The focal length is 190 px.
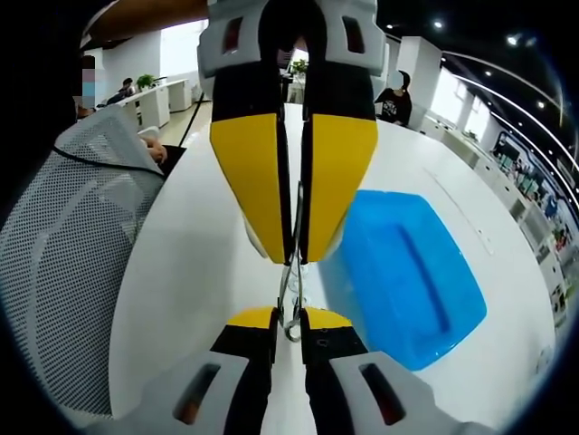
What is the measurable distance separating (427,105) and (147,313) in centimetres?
511.9

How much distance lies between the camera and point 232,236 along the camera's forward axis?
19.2cm

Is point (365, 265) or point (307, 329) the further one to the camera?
point (365, 265)

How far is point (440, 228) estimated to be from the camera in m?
0.17

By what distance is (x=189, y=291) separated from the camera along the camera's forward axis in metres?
0.14

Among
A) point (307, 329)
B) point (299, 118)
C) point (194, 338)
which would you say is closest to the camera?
point (307, 329)

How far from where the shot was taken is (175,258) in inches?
6.37

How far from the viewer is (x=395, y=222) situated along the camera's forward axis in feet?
0.72

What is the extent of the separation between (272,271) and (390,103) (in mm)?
2213

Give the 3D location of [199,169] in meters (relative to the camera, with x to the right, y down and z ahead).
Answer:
(-0.146, -0.082, 0.272)

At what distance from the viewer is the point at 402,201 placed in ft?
0.65

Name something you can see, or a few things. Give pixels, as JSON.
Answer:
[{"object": "thin metal tweezers", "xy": [290, 291]}]

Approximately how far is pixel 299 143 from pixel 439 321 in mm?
387

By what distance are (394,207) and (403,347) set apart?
0.16 meters

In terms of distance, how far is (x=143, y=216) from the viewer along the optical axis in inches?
8.01

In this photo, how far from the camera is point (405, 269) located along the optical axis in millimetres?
183

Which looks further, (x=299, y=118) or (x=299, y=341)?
(x=299, y=118)

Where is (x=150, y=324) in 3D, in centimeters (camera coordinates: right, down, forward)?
(-11.9, 8.7, 11.1)
